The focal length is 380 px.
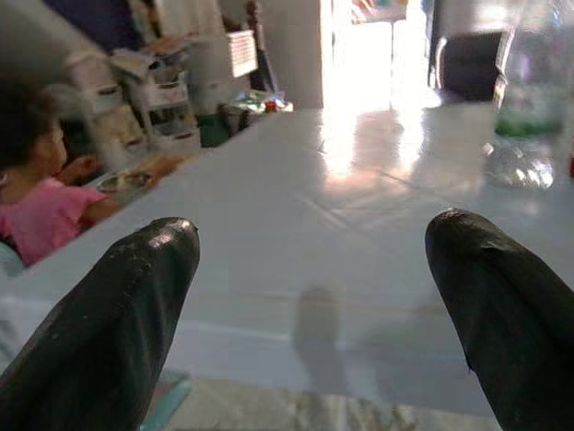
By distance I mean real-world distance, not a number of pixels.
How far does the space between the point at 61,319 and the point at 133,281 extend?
0.040 feet

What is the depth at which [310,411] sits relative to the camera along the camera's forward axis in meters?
0.978

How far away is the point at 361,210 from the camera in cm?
35.2

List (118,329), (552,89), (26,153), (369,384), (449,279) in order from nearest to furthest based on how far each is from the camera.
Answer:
(118,329) → (449,279) → (369,384) → (552,89) → (26,153)

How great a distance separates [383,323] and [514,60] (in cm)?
26.9

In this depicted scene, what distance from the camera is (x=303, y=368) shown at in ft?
0.691

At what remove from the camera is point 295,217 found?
0.350m

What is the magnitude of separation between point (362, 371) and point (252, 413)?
3.005 feet

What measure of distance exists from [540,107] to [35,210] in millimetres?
1009

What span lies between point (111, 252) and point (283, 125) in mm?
759

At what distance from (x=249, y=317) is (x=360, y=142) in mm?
452

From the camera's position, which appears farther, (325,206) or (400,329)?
(325,206)

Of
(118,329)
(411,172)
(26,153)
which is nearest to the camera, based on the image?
(118,329)

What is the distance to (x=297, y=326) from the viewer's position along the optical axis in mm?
209

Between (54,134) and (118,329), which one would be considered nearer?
(118,329)

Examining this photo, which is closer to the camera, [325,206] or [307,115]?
[325,206]

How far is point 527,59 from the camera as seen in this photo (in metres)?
0.312

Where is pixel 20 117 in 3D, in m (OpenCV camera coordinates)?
(-0.594, -0.218, 0.838)

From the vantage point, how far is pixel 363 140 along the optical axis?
2.034 feet

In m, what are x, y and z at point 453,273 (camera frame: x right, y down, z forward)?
(0.037, 0.013, 0.083)

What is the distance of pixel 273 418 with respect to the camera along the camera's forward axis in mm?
969

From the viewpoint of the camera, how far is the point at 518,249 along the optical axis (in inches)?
2.88

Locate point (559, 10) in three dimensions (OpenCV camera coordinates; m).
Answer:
(0.215, -0.161, 0.293)
